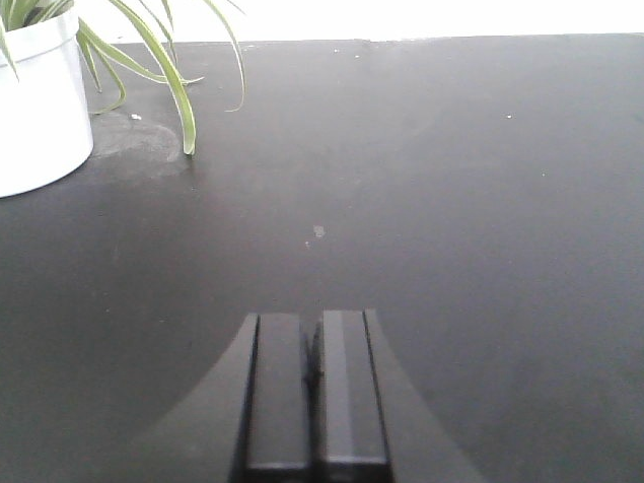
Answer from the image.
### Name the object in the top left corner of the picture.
A potted plant

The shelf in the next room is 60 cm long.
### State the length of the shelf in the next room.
60 cm

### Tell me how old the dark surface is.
Can't tell from the photo

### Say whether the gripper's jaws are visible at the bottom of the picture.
Yes, they are

### How far back from the lens is the black counter at 453,201? In m, please.
approximately 0.392 metres

